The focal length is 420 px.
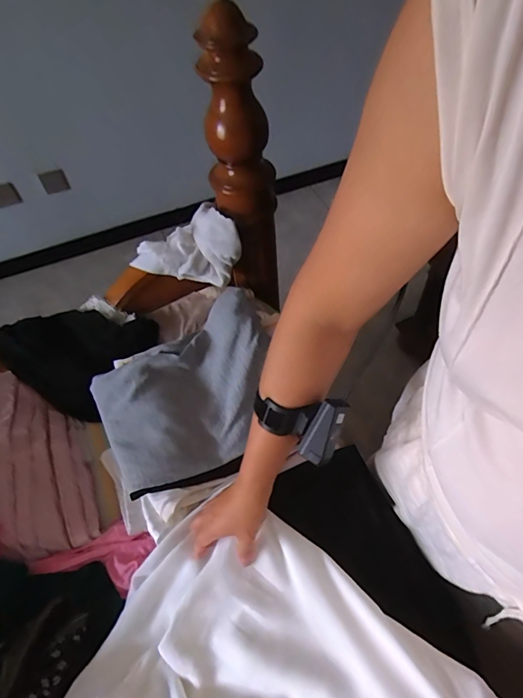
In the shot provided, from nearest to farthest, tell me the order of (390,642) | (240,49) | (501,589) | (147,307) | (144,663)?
(501,589) < (390,642) < (144,663) < (240,49) < (147,307)

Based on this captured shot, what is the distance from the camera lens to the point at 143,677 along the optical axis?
19.50 inches

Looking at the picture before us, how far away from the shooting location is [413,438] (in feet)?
1.51

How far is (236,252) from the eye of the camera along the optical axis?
0.82 meters

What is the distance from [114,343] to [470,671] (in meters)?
0.74

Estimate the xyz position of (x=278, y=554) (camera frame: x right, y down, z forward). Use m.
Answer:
(0.022, 0.269, 0.523)

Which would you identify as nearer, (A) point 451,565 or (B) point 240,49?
(A) point 451,565

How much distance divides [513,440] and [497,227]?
14.4 cm

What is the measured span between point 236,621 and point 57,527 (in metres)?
0.31

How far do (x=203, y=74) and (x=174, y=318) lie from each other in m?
0.42

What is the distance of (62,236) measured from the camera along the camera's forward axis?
2.16 meters

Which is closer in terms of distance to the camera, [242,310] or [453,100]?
[453,100]

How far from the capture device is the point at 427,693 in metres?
0.40

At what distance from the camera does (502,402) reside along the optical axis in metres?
0.25

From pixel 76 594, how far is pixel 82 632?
5.0 cm

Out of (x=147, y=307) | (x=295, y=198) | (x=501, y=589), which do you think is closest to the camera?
(x=501, y=589)

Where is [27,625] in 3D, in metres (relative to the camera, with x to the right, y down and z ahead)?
(-0.312, 0.369, 0.538)

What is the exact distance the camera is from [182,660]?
48.4 cm

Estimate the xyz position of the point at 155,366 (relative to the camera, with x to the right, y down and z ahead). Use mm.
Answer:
(-173, 30, 684)

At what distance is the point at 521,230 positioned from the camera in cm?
21.0

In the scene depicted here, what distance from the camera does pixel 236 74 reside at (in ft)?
2.13

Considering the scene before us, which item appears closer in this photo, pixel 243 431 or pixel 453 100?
pixel 453 100

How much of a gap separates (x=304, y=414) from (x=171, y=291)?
557mm
